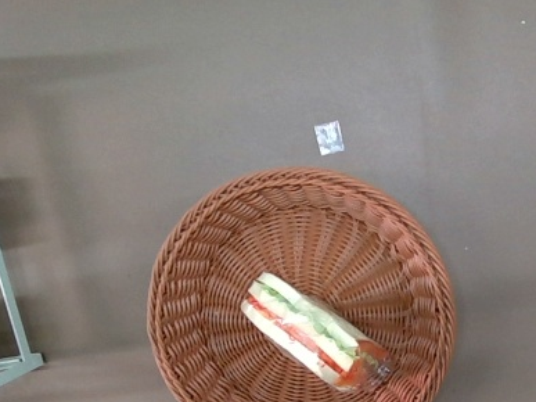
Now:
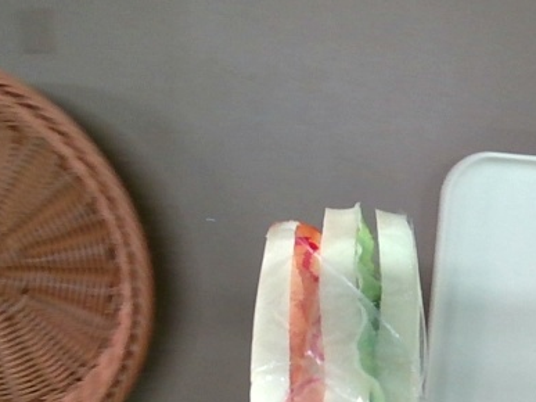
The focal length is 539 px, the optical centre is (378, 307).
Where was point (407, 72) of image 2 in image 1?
out of view
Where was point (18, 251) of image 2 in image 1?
[337, 296]
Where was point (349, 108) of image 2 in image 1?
out of view
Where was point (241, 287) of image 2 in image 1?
[493, 293]
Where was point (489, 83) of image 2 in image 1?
out of view
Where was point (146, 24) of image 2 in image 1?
[407, 119]
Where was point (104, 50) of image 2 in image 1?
[379, 142]
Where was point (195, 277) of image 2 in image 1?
[459, 292]
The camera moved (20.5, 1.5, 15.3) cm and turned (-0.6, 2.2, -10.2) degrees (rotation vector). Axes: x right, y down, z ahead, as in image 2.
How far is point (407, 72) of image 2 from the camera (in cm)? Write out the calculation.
In image 1: out of view, so can't triangulate
Estimated depth ≈ 38.2 cm
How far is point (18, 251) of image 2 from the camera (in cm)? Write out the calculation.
In image 1: (337, 296)
Lens distortion: small
Corrected for the turn = (337, 296) rotated by (0.6, -2.2, 10.2) degrees = (319, 281)
Parallax in x = 319 − 18 = 301 px
Pixels from centre = 319 − 378 = -59 px
Depth = (focal length × move right − pixels from centre × move ahead) ÷ parallax = (539 × 20.5 − (-59) × 15.3) ÷ 301 = (11049.5 − (-902.7)) ÷ 301 = 11952.2 ÷ 301 = 39.7 cm
